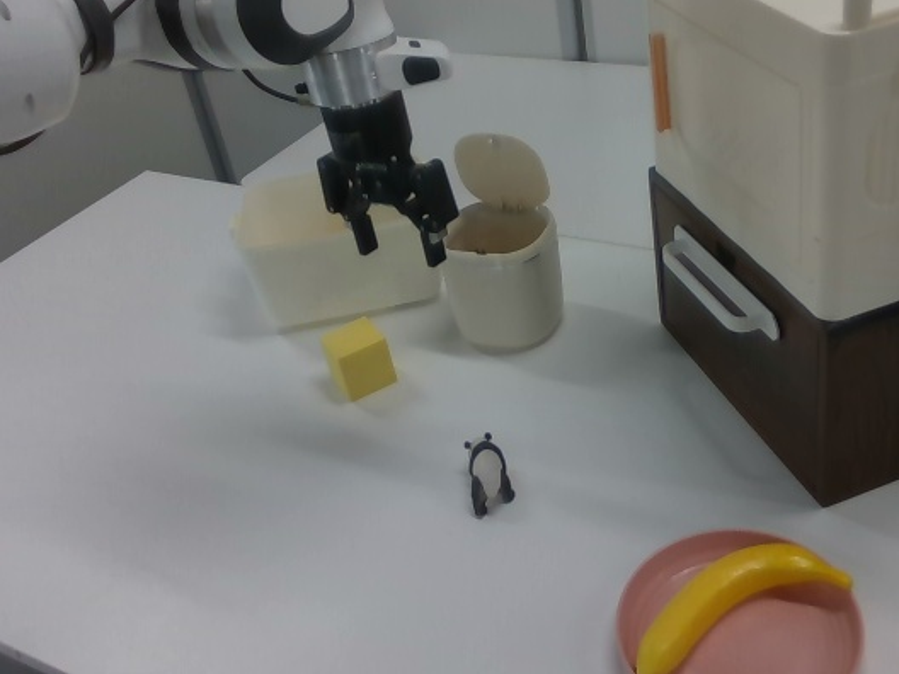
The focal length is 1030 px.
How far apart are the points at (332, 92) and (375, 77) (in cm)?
3.9
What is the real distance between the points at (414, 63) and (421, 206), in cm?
13.7
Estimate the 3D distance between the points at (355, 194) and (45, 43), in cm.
38.5
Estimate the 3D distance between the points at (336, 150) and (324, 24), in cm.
14.8
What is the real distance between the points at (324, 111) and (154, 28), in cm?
16.4
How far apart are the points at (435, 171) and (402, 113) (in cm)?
6.0
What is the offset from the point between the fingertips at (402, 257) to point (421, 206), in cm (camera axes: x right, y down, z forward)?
2.4, -4.6, -4.4
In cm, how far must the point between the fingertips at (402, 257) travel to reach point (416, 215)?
7.4
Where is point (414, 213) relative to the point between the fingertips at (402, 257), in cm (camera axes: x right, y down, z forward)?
1.9, -3.9, -6.0
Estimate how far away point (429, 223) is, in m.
0.95
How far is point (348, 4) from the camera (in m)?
0.83
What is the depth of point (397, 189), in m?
0.95
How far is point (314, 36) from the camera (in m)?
0.80
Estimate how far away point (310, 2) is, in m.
0.79
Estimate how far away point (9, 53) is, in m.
0.59
